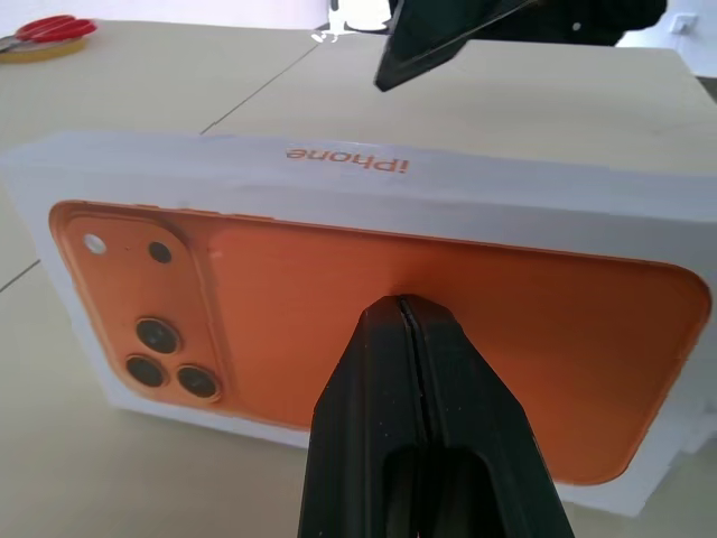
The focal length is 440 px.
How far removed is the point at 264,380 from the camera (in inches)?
5.10

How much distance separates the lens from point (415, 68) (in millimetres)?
126

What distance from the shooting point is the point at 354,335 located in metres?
0.09

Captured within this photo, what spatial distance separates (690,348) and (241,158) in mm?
109

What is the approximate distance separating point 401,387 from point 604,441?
0.07 m

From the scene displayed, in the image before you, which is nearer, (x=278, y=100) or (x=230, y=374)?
(x=230, y=374)

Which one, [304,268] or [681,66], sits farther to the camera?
[681,66]

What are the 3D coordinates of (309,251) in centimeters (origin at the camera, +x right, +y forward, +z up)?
(-1.1, 10.2, 0.4)

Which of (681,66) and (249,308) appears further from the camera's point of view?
(681,66)

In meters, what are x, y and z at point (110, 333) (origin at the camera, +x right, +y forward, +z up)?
(-0.077, 0.137, -0.020)

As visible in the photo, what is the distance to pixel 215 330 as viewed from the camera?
0.407 feet

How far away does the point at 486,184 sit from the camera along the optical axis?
3.67 inches

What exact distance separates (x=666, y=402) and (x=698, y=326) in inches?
0.86

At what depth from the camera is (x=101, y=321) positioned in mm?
135

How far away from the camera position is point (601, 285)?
0.294 ft

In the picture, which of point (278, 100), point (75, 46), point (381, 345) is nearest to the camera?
point (381, 345)

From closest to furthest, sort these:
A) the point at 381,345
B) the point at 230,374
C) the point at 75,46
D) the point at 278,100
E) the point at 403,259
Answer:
the point at 381,345, the point at 403,259, the point at 230,374, the point at 278,100, the point at 75,46

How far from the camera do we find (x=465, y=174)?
97 millimetres

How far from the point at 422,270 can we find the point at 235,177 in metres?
0.05

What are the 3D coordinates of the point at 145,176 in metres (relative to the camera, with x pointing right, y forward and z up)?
(-0.050, 0.103, 0.022)

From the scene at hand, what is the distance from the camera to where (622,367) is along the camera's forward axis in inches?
3.81

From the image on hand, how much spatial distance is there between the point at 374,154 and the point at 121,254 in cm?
7.2

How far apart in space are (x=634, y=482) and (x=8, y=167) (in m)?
0.18
